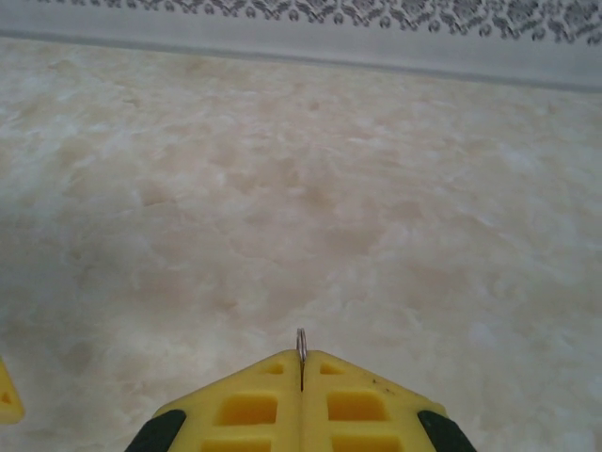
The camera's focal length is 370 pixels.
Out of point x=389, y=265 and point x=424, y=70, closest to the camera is point x=389, y=265.
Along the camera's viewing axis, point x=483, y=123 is 41.1 centimeters out.
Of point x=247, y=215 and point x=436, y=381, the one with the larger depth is point x=247, y=215.
